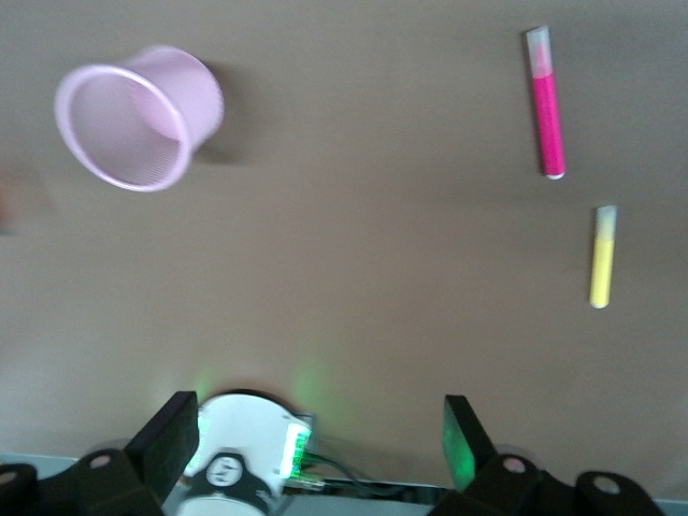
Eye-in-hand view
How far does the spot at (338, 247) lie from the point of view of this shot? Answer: approximately 17.8 in
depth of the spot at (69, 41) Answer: approximately 13.6 in
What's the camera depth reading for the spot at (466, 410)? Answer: approximately 5.3 in
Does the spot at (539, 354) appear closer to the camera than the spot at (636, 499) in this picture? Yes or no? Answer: no
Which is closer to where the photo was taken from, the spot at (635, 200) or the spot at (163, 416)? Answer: the spot at (163, 416)
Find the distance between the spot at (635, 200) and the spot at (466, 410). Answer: approximately 14.8 in
